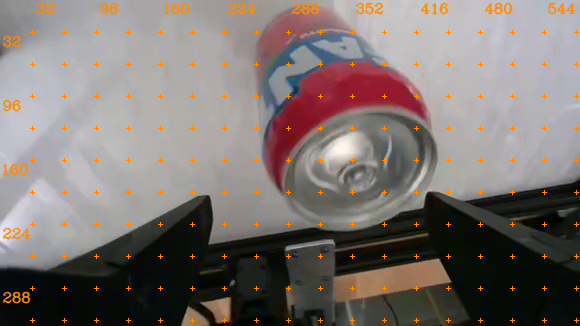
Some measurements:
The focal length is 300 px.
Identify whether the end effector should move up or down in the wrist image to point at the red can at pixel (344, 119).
up
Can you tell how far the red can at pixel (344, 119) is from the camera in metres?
0.09
